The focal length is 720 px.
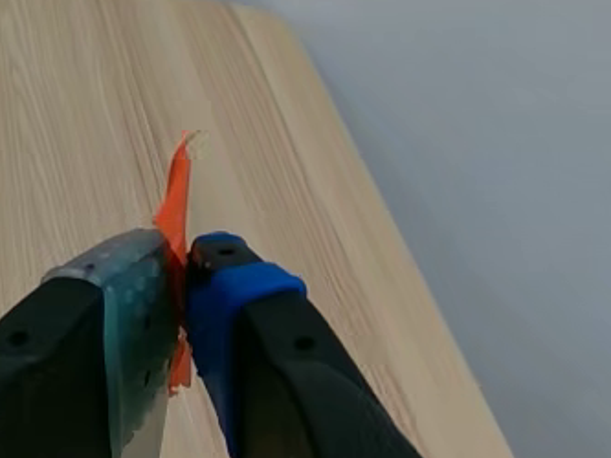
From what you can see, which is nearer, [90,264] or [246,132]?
[90,264]

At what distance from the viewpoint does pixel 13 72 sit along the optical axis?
55.0 cm

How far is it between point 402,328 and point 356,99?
34.7 cm

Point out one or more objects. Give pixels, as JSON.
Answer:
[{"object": "strip", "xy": [175, 211]}]

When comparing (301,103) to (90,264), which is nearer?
(90,264)

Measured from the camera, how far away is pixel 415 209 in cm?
91.1

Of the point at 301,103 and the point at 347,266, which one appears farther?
the point at 301,103

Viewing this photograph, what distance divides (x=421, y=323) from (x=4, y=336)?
0.523 metres

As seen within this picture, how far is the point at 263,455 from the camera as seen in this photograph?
9.3 centimetres

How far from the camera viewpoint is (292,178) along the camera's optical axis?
0.627 metres

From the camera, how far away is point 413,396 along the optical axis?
1.752 feet

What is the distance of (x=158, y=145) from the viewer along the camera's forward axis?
1.885 ft

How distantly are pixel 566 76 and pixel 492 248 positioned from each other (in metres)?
0.243

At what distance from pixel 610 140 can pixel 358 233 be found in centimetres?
34.5

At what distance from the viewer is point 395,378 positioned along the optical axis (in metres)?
0.538

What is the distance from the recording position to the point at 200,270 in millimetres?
115

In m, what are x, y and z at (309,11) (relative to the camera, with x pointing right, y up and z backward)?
(0.003, 0.235, -0.783)

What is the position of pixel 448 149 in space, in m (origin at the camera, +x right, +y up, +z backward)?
(0.164, 0.092, -0.850)
